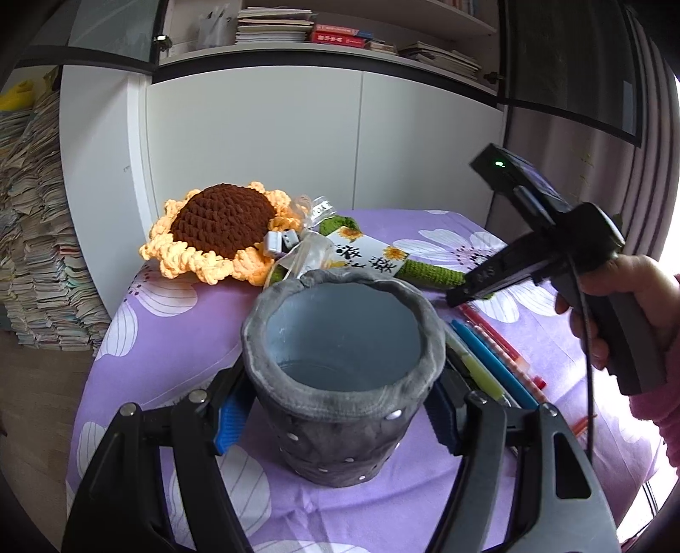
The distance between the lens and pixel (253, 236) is 0.259 m.
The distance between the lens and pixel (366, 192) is 0.671 m.
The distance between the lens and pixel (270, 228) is 0.273 m.
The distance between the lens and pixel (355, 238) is 0.290 m.
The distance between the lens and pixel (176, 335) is 0.193 m.
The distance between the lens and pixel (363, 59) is 0.476 m.
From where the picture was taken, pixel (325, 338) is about 0.108 m away.
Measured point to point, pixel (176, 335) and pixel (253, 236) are 0.127 m apart.
